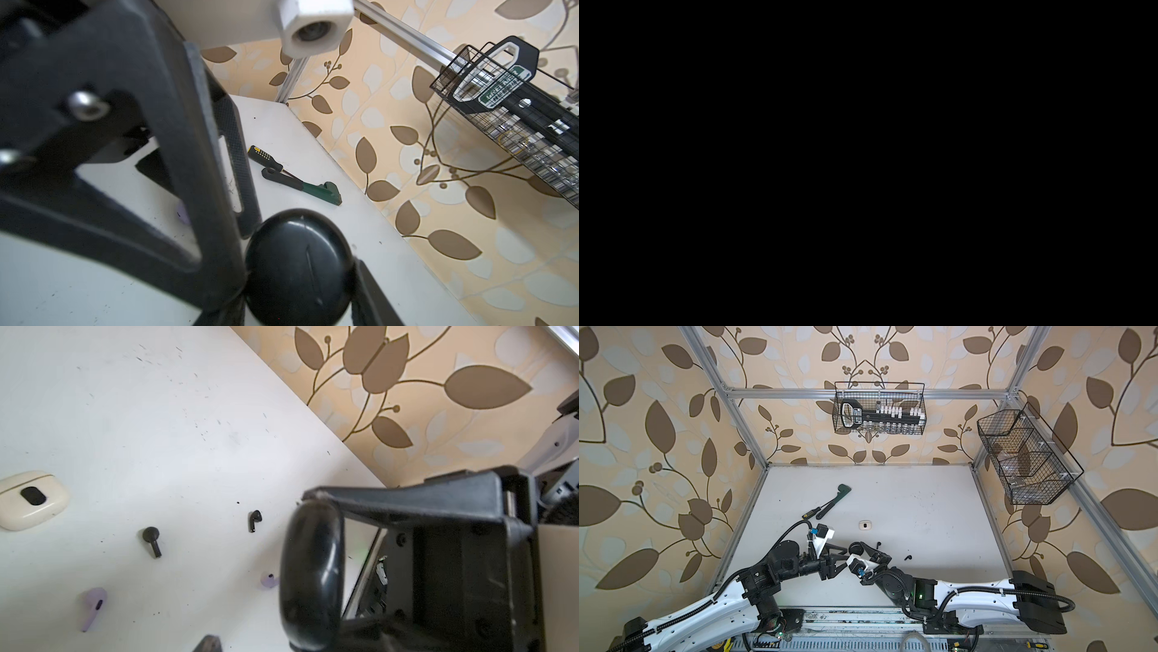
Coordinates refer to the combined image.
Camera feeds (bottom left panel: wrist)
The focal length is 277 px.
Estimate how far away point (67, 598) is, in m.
0.23
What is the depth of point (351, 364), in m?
0.68
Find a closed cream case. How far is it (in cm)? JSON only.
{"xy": [24, 500], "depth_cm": 23.7}
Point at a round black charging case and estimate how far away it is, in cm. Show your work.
Position in the image: (311, 573)
Edge pixels: (280, 579), (343, 581)
Apparent size = sqrt((343 - 280)^2 + (581 - 579)^2) = 63 px
Actual size: about 2.0 cm
Depth = focal length * actual size / apparent size = 277 * 2.0 / 63 = 8.8 cm
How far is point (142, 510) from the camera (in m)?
0.31
